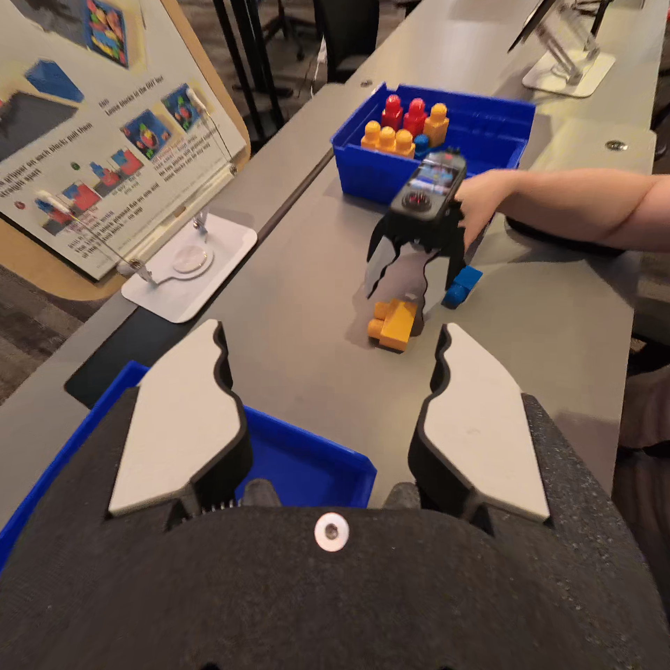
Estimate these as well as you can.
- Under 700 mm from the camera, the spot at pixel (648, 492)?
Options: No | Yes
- Yes
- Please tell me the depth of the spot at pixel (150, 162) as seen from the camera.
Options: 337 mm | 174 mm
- 337 mm
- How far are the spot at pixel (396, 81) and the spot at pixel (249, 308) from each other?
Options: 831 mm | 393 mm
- 831 mm
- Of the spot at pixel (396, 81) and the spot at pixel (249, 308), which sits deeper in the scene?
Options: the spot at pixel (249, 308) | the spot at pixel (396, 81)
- the spot at pixel (396, 81)
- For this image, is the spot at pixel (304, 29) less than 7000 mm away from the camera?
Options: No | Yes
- Yes
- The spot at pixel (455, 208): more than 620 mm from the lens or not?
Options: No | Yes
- No
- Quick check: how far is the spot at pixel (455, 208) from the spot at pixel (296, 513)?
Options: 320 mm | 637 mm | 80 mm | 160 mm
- 320 mm
